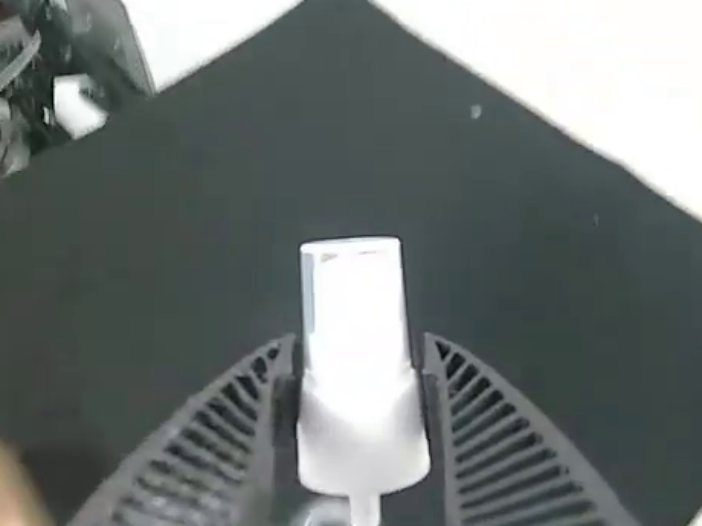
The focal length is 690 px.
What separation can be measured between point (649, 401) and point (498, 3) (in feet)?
0.996

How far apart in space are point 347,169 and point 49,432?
0.228 meters

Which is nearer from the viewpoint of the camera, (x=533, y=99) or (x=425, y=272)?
(x=425, y=272)

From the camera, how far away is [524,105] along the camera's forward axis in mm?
471

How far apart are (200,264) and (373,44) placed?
0.690 ft

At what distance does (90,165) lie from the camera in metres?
0.467

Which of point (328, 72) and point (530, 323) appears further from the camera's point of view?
point (328, 72)

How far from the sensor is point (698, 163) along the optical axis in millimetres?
452

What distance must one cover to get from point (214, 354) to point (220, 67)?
220 millimetres

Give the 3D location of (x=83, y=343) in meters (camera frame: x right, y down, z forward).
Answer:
(-0.152, 0.046, 0.408)

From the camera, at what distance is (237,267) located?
42.2 centimetres

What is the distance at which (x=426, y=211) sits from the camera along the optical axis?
1.423 feet

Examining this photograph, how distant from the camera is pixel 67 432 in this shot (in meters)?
0.383

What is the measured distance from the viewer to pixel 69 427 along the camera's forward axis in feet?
1.261

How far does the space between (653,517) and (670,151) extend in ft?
0.809

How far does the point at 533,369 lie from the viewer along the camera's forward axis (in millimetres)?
379

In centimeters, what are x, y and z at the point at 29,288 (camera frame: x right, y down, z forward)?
(-19.1, 1.5, 42.8)

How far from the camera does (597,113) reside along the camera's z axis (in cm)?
49.0

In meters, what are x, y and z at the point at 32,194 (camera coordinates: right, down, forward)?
(-0.205, -0.045, 0.460)

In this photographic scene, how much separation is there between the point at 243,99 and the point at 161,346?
18.5 centimetres

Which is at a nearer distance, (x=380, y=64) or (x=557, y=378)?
(x=557, y=378)
